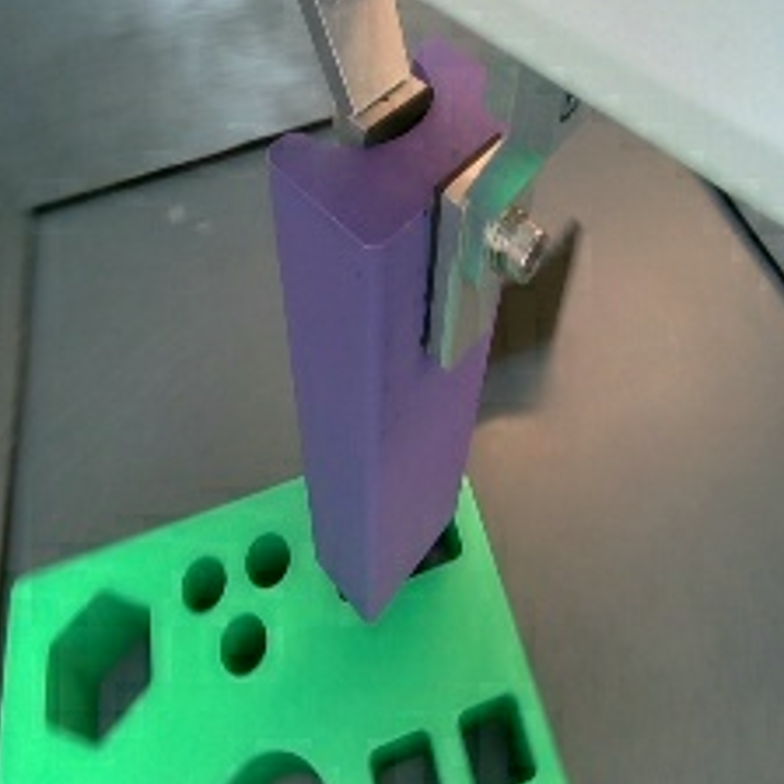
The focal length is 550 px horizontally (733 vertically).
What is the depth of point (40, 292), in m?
0.423
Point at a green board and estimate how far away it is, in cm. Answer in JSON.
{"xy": [159, 684], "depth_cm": 24.4}
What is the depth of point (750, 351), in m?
0.365
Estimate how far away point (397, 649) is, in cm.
24.6
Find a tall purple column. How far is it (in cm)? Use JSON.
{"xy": [383, 428], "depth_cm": 15.6}
